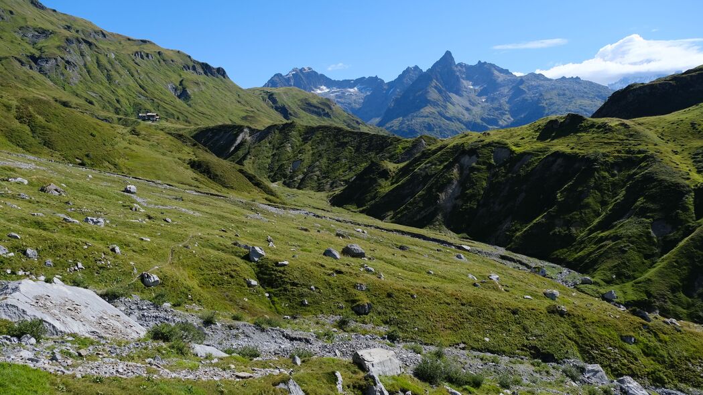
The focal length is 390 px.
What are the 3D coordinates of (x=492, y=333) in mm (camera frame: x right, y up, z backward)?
(18131, -17401, -50281)

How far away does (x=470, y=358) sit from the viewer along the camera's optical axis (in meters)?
44.0

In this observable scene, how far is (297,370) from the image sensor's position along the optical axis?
27328 mm

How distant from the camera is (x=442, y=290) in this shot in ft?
191

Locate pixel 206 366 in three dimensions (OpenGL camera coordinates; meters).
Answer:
(-9.14, -10.69, -24.77)

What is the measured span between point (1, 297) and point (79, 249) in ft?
57.2

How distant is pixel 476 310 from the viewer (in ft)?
178

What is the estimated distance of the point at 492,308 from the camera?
5484 cm

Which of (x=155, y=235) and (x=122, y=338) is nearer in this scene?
(x=122, y=338)

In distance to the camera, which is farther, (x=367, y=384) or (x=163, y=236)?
(x=163, y=236)

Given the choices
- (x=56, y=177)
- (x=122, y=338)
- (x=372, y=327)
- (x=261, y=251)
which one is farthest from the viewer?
(x=56, y=177)

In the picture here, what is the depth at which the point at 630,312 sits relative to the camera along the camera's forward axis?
64688mm

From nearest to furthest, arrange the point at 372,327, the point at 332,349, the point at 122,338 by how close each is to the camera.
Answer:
the point at 122,338 < the point at 332,349 < the point at 372,327

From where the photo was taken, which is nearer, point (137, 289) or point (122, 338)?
point (122, 338)

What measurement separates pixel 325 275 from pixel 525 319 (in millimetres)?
28177

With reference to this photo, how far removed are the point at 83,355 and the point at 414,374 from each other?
77.8 feet

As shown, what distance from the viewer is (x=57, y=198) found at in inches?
2317

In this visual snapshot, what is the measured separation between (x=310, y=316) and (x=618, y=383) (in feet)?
118

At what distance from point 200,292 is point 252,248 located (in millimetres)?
13577

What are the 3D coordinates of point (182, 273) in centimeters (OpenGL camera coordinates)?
(-1935, -872, -4494)

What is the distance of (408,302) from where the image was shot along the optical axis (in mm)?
52250

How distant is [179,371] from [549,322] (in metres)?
49.3

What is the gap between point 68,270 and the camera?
120ft
